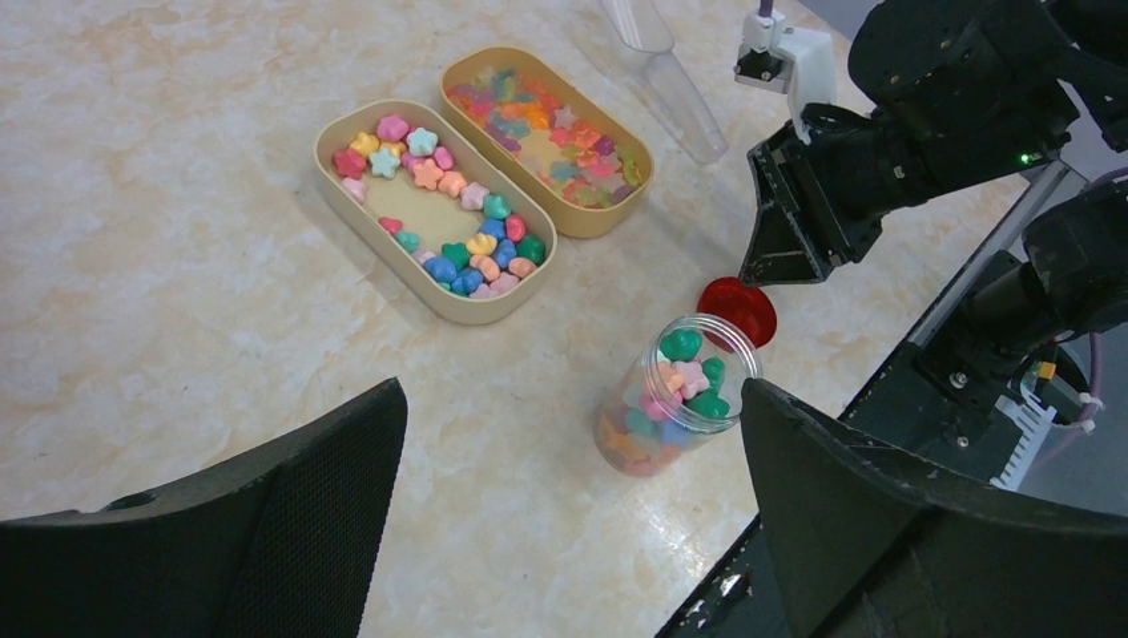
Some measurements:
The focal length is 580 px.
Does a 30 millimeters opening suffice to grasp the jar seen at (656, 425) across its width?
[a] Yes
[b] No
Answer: [b] No
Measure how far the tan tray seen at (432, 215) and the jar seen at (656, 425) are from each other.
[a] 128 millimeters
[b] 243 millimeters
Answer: [b] 243 millimeters
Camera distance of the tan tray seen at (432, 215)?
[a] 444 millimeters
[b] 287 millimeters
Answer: [a] 444 millimeters
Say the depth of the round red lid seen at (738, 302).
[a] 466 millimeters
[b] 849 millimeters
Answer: [a] 466 millimeters
